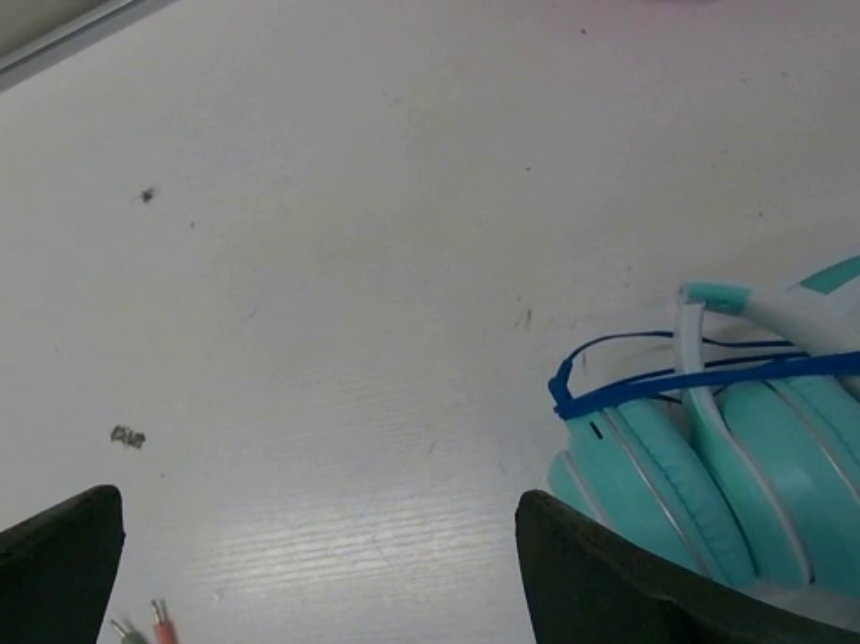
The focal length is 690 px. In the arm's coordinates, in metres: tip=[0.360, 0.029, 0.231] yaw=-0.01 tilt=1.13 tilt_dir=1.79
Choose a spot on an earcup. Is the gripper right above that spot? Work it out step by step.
Earcup: at (815, 490)
Spot straight below the gripper: (519, 533)
Gap right in the image ~ 0.114 m
Gap up in the image ~ 0.011 m
Image right, in the arm's axes = (cos(yaw), sin(yaw)) = (cos(-0.01), sin(-0.01)) = (1.000, -0.010)
Image up, in the arm's axes = (-sin(yaw), cos(yaw)) = (0.010, 1.000)
Move = gap right * image right + gap up * image up = 0.114 * (1.000, -0.010) + 0.011 * (0.010, 1.000) = (0.114, 0.010) m
Goal = tip + move = (0.360, 0.029) + (0.114, 0.010) = (0.474, 0.039) m
Distance to move = sqrt(0.114**2 + 0.010**2) = 0.114 m
Lined up (within 0.02 m)? 0.114 >= 0.02, so no
